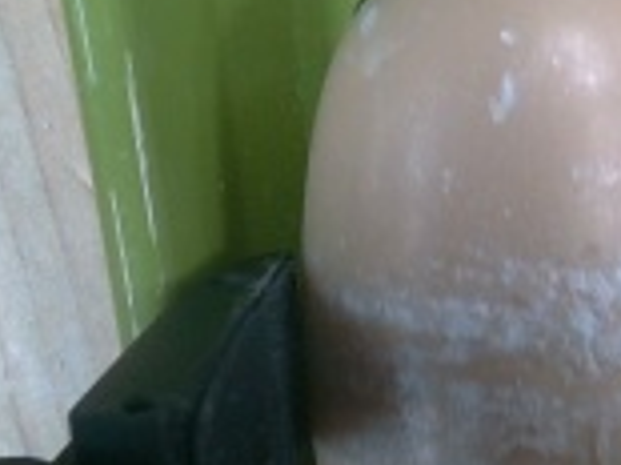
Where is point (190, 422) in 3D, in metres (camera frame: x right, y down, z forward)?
(-0.008, 0.013, 0.064)

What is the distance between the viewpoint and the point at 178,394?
6.5 cm

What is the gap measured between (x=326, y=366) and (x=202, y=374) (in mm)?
17

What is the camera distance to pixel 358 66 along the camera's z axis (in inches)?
3.03

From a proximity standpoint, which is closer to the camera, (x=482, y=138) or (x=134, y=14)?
(x=482, y=138)

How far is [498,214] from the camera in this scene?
0.069 meters

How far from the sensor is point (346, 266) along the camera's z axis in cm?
7.7

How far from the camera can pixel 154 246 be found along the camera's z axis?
0.092 meters

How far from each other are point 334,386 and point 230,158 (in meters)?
0.036

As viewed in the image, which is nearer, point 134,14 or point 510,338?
point 510,338

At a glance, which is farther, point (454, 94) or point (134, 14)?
point (134, 14)

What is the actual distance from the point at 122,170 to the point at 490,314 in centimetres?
4.1

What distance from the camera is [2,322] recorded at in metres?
0.134

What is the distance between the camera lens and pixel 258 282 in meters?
0.082

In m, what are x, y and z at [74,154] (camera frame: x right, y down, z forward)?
(-0.030, -0.010, 0.128)

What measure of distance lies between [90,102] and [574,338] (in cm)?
5.1

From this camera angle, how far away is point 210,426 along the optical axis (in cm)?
6.6

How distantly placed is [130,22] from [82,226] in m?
0.045

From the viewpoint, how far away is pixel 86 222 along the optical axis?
0.129 m

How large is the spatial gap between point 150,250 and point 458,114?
3.7 cm

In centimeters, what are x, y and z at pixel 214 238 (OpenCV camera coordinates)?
(-0.9, 0.1, 9.5)
